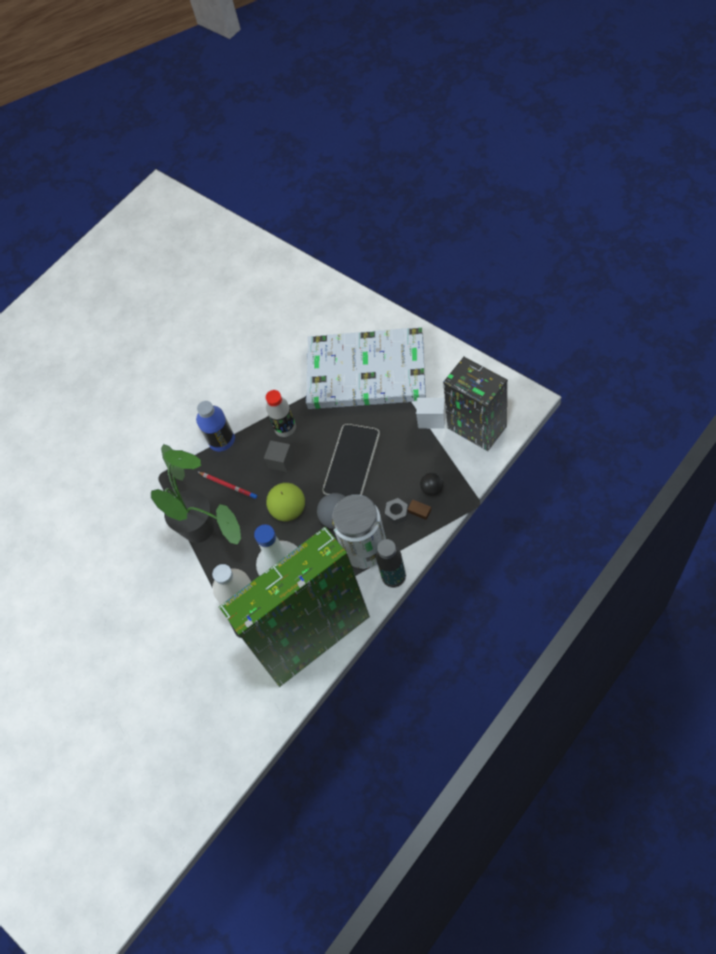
A straight line from the nut at (392,506) to the jar at (358,529) would be 0.2 m long.
Between the book at (365,368) and the spot at pixel (517,257), the distance is 1.1 m.
Checking the book at (365,368) against the jar at (358,529), the farther from the camera turns out to be the book.
The block at (431,413) has a depth from the camera of 1.8 m.
In this image, the depth of the spot at pixel (340,442) is roughly 1.8 m.
The straight-line distance between the block at (431,413) and the spot at pixel (87,469) is 0.7 m.
Between the spot at pixel (384,344) and the spot at pixel (398,7), the distance is 2.1 m.
The estimated depth of the nut at (392,506) from the camera is 1.7 m.
